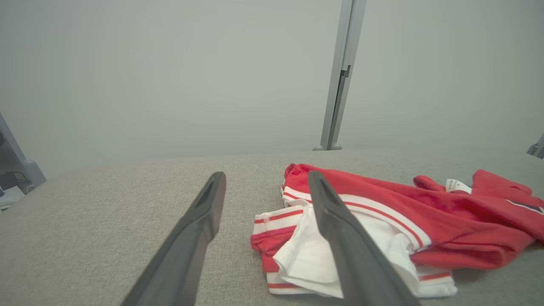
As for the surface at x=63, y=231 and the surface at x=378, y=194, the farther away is the surface at x=63, y=231.
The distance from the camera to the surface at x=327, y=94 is 66.2 centimeters.
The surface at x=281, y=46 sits 57.4 centimeters from the camera.
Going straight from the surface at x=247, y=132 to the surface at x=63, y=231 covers 51.7 centimeters.
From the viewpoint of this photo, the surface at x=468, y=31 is 60.9 centimeters away.
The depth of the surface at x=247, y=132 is 69.0 centimeters.
